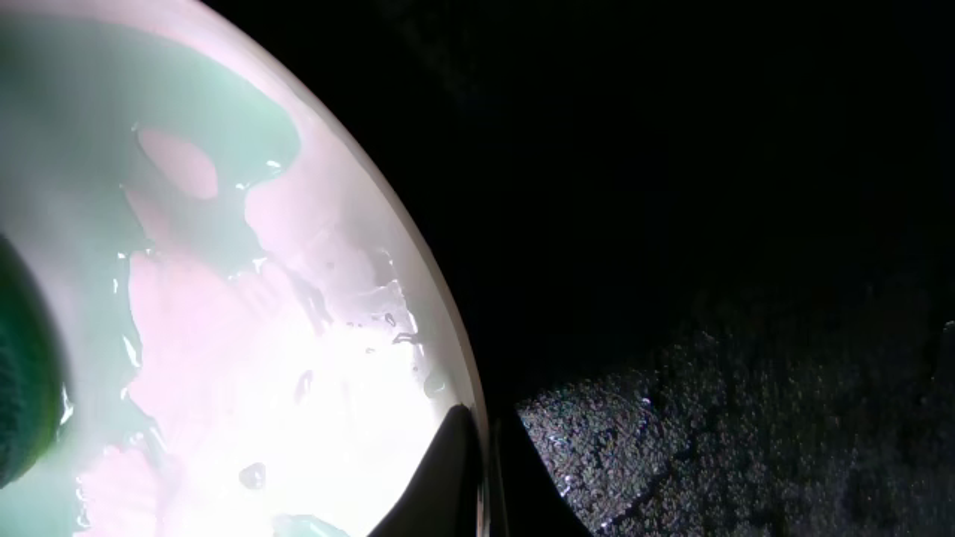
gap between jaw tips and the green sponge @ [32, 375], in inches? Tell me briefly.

It measures 4.4 inches.

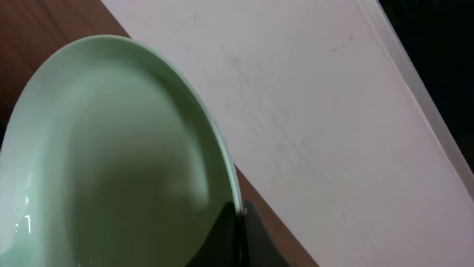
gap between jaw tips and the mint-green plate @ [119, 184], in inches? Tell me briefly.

It measures 3.1 inches.

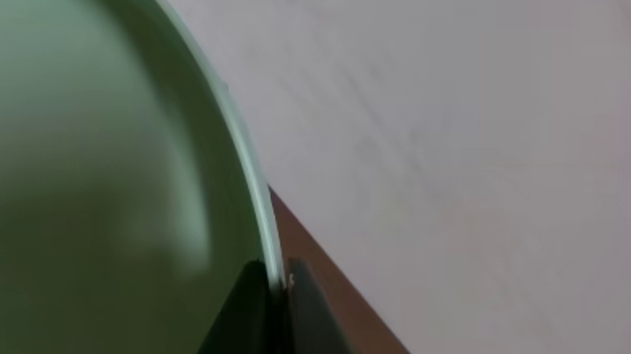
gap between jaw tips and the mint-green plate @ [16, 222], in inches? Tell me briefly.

It measures 3.1 inches.

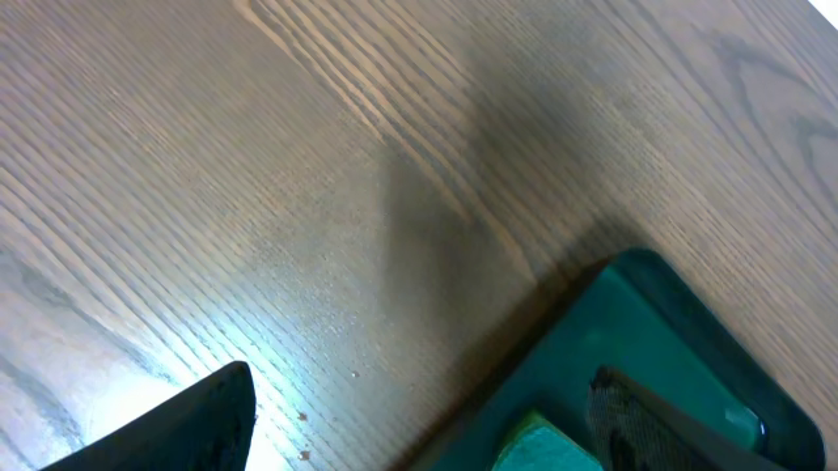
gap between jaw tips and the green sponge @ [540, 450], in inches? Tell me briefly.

It measures 7.0 inches.

